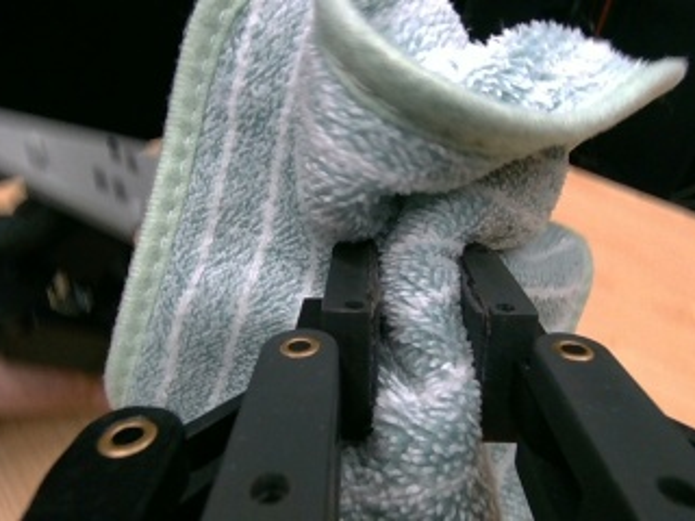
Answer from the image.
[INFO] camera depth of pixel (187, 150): 4.1 in.
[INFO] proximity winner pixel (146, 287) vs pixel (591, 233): Pixel (146, 287).
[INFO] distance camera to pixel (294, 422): 2.3 in.
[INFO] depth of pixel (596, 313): 12.9 in.
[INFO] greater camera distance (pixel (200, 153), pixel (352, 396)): Pixel (200, 153).
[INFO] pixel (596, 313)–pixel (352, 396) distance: 12.1 in.
